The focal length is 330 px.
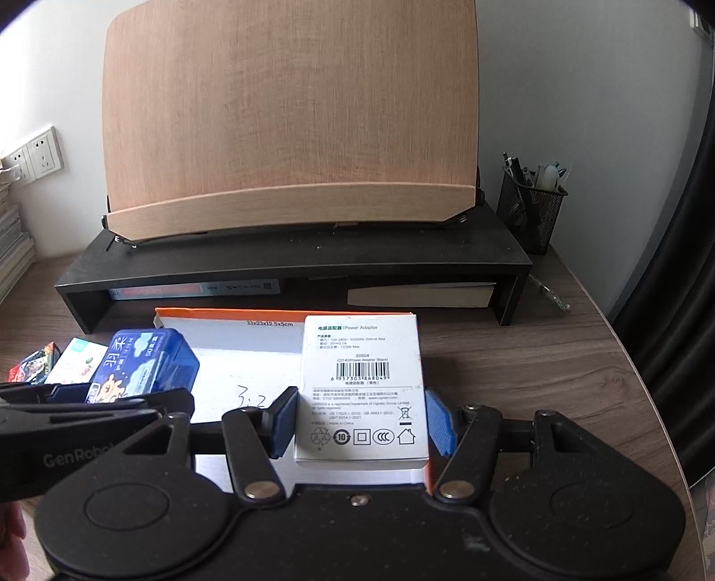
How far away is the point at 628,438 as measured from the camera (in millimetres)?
208

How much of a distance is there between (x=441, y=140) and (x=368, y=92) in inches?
3.11

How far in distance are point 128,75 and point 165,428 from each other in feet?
1.169

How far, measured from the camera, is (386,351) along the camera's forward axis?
0.470ft

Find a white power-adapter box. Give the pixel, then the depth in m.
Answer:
[362,389], 0.134 m

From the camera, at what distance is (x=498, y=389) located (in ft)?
0.848

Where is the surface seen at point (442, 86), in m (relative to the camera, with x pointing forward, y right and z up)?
(0.242, 0.074, 0.203)

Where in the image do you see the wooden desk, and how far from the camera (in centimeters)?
(536,357), 28.1 centimeters

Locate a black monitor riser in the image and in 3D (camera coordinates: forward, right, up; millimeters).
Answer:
(295, 264), at (260, -51, 39)

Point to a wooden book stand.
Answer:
[291, 134]

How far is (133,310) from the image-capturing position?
33.2 cm

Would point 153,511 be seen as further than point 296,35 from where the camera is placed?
No

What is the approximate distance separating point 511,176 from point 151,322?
459mm

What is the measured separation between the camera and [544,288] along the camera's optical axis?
0.347m

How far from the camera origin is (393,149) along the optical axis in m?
0.271

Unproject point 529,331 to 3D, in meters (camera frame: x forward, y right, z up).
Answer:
(0.304, 0.170, -0.018)

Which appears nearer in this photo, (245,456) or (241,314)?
(245,456)

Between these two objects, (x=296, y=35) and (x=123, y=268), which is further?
(x=123, y=268)

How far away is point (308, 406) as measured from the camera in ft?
0.425

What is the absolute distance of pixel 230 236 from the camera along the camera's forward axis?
294 mm

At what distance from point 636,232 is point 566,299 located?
35.3cm

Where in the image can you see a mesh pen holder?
[532, 209]
